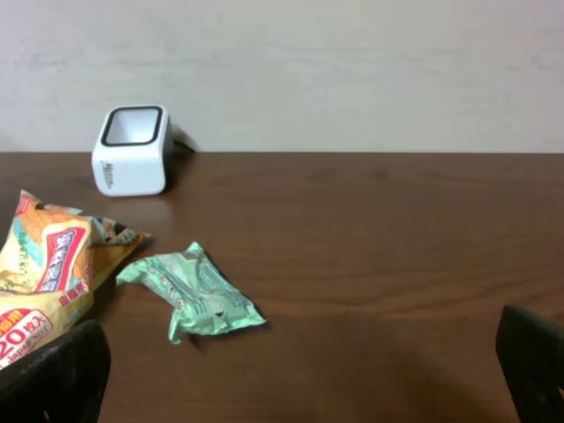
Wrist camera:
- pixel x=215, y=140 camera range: 24.2 in.
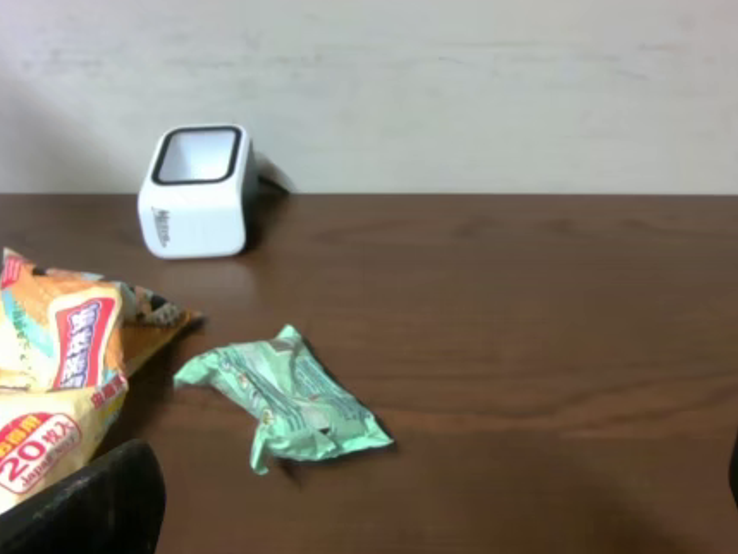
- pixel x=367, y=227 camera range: 21.6 in.
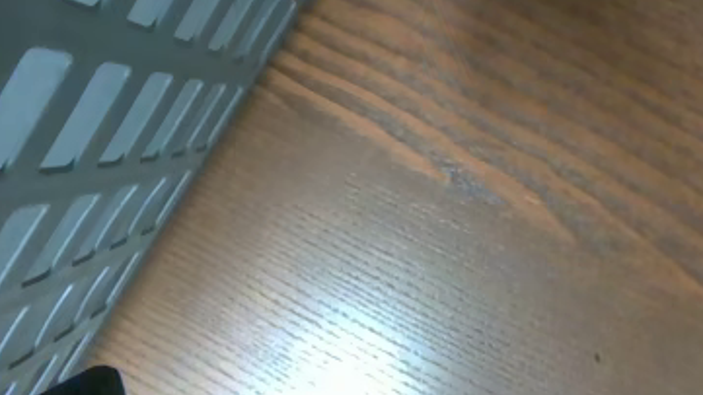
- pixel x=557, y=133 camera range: 10.2 in.
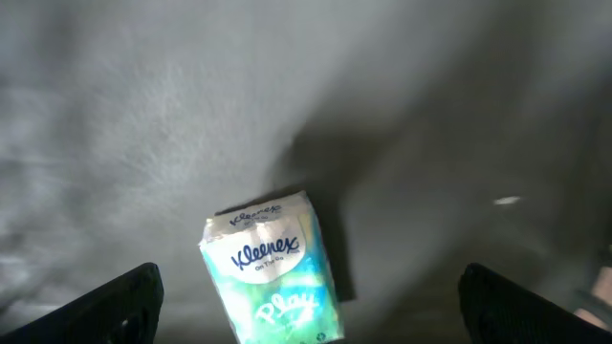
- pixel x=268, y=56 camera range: 5.4 in.
